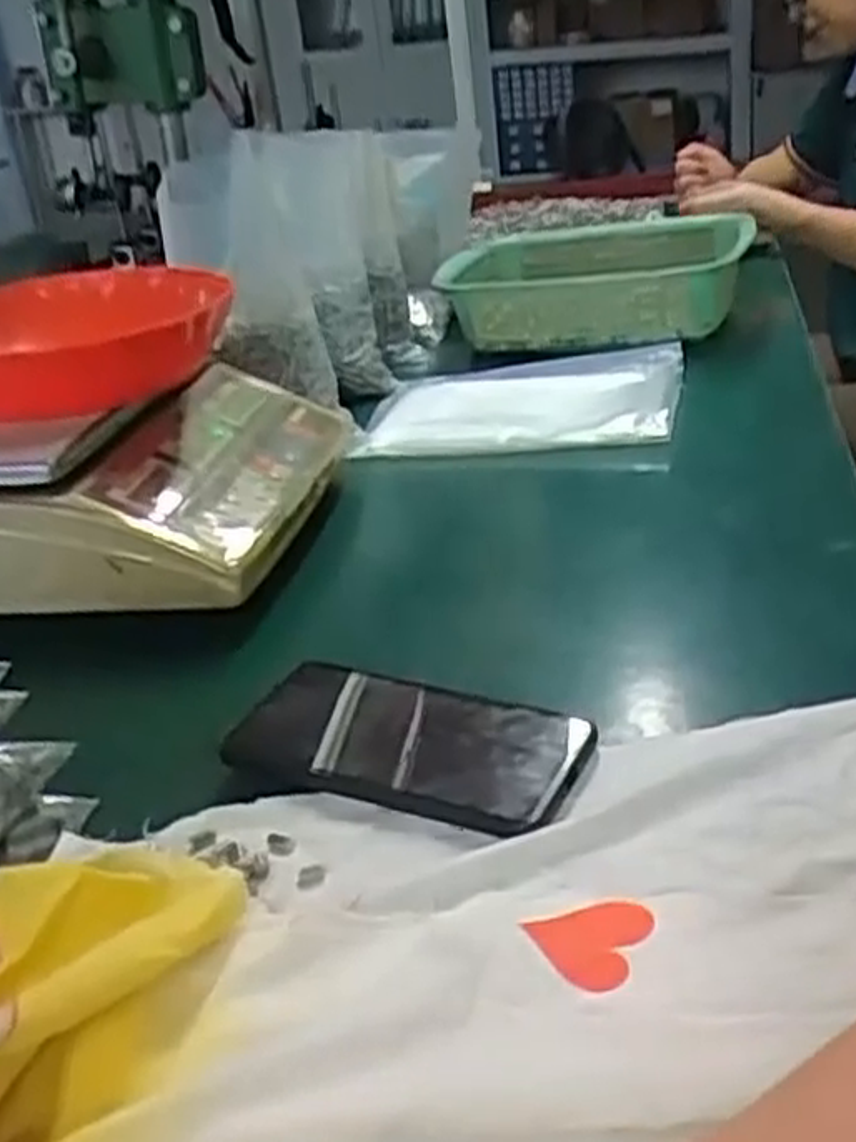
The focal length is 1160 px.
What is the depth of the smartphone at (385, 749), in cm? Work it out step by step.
Edge pixels: (247, 713), (572, 787)
True span across the line of sight ≈ 15.3 cm
Apparent span = √((572 − 247)² + (787 − 713)²) = 333 px
Depth = focal length × true span ÷ apparent span = 1160 × 15.3 ÷ 333 = 53.3 cm
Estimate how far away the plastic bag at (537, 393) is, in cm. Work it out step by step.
Edge pixels: (360, 435), (681, 393)
True span across the line of sight ≈ 26.9 cm
Apparent span = √((681 − 360)² + (435 − 393)²) = 324 px
Depth = focal length × true span ÷ apparent span = 1160 × 26.9 ÷ 324 = 96.3 cm
